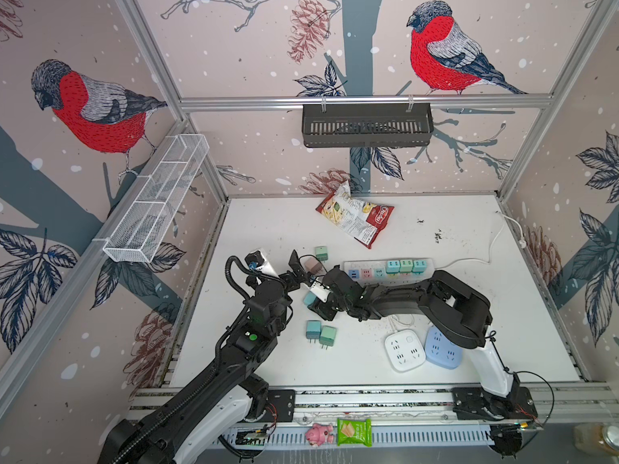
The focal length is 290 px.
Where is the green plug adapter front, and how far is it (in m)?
(328, 334), 0.849 m
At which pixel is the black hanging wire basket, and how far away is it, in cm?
(405, 124), 95.4 cm
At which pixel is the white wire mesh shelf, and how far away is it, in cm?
(179, 156), 92.1 cm
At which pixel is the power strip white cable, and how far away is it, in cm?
(522, 243), 111.3 cm
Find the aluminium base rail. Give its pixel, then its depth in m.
(399, 416), 0.737 m
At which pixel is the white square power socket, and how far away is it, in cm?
(405, 352), 80.9 cm
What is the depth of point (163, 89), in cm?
88.7
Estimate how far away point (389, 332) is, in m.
0.869
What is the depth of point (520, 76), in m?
0.895
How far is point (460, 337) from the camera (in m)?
0.524
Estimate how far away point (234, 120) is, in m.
1.019
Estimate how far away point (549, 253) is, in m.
0.978
